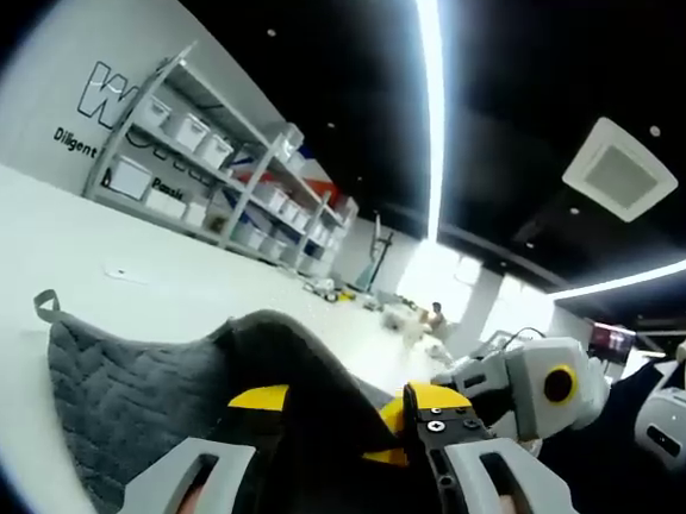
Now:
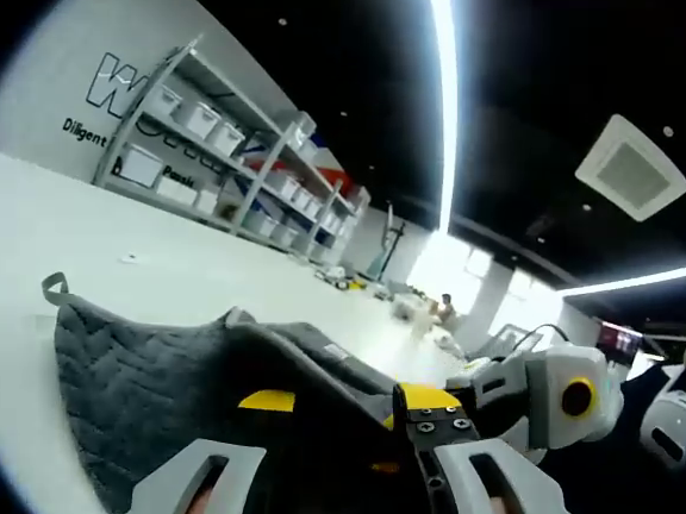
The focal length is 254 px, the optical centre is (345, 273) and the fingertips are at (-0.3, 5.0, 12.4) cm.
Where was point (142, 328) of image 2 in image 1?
[133, 346]
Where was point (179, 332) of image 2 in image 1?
[169, 348]
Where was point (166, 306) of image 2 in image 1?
[156, 323]
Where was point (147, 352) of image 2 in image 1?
[137, 369]
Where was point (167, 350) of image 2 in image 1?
[157, 366]
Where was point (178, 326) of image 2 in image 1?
[168, 343]
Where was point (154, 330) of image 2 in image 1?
[145, 347]
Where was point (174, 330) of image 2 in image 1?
[165, 346]
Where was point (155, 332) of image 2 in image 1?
[146, 349]
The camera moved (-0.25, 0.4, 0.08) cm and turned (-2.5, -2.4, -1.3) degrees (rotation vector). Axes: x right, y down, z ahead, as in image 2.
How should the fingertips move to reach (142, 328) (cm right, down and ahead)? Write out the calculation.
Match in image 1: (133, 346)
Lens distortion: too large to triangulate
Depth ≈ 15.1 cm
Right of the camera ≈ -16.3 cm
Down from the camera ≈ 4.4 cm
Offset = (right, down, depth) - fingertips = (-16.3, 4.4, 15.1) - (-0.3, 5.0, 12.4) = (-16.0, -0.6, 2.7) cm
Would closing now pinch that exact spot? no
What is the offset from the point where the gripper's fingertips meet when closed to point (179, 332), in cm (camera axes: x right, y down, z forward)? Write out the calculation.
Match in image 1: (169, 348)
Lens distortion: too large to triangulate
Depth ≈ 17.5 cm
Right of the camera ≈ -13.9 cm
Down from the camera ≈ 4.9 cm
Offset = (right, down, depth) - fingertips = (-13.9, 4.9, 17.5) - (-0.3, 5.0, 12.4) = (-13.6, -0.1, 5.1) cm
Would closing now pinch that exact spot? no
